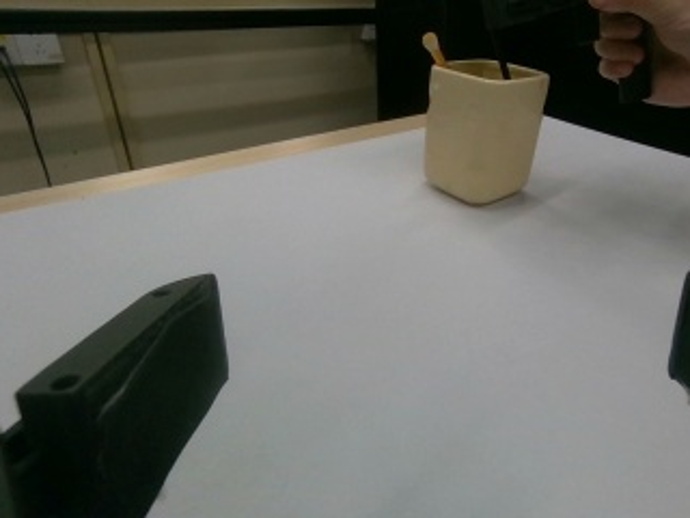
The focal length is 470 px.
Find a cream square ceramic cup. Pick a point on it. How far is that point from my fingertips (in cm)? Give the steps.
Where the fingertips would meet: at (441, 290), depth: about 11.4 cm
Cream square ceramic cup: at (486, 113), depth: about 37.4 cm
Forward = object depth - fingertip depth = 37.4 - 11.4 = 26.0 cm
Right of the fingertips: about 5.8 cm
Down from the fingertips: about -12.4 cm
Straight-line distance = sqrt(forward^2 + right^2 + down^2) = sqrt(26.0^2 + 5.8^2 + (-12.4)^2) = 29.4 cm
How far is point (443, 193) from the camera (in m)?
0.444
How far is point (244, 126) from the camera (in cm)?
158.8
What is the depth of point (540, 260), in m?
0.352
